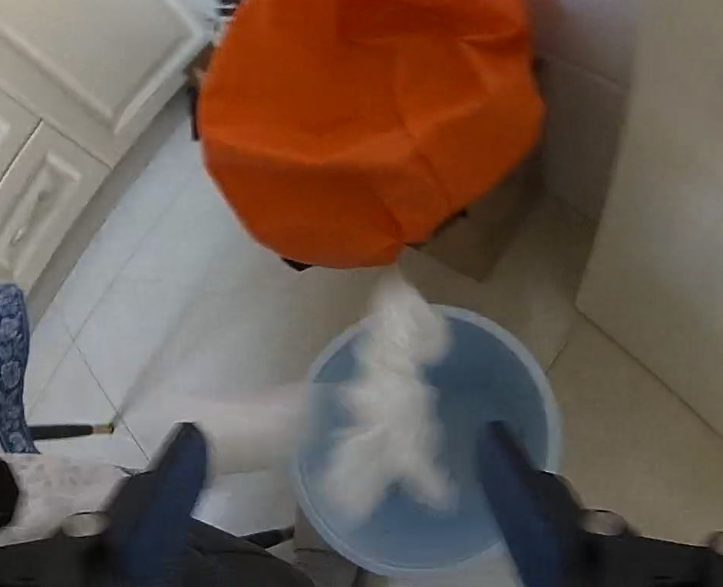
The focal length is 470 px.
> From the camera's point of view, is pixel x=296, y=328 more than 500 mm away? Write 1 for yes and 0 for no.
1
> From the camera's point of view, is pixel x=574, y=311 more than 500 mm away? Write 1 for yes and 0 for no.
1
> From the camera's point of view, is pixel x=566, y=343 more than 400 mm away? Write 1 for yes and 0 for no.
1
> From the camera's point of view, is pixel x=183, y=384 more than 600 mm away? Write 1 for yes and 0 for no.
1
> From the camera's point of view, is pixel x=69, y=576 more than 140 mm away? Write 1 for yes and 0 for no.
0
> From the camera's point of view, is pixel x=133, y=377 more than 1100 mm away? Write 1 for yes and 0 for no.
0
